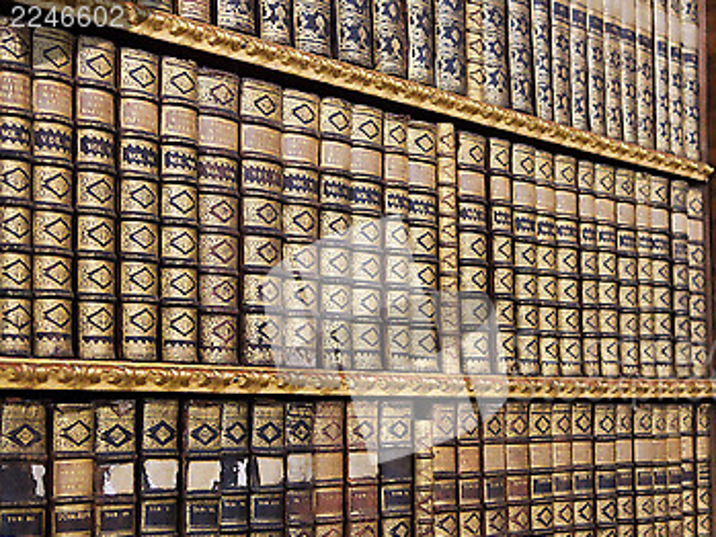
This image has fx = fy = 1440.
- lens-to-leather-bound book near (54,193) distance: 1.7 meters
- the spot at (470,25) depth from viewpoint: 2.0 meters
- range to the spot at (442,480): 1.9 meters
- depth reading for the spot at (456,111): 1.9 meters
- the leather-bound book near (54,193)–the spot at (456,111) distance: 0.6 meters
